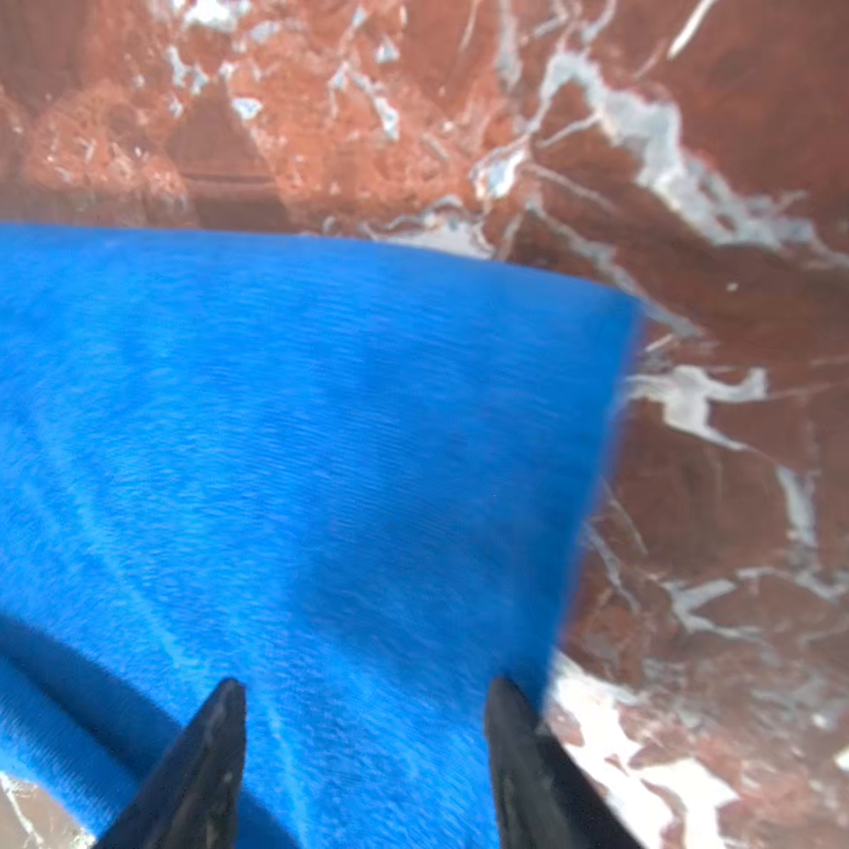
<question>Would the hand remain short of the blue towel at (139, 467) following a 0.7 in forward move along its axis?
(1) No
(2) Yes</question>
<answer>(2) Yes</answer>
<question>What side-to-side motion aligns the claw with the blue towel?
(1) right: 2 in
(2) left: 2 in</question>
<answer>(2) left: 2 in</answer>
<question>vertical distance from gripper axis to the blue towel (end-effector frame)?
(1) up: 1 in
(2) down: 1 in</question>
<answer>(1) up: 1 in</answer>
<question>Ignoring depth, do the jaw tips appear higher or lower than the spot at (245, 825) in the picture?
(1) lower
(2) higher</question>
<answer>(2) higher</answer>
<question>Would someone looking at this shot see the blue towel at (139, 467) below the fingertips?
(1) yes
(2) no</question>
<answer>(2) no</answer>
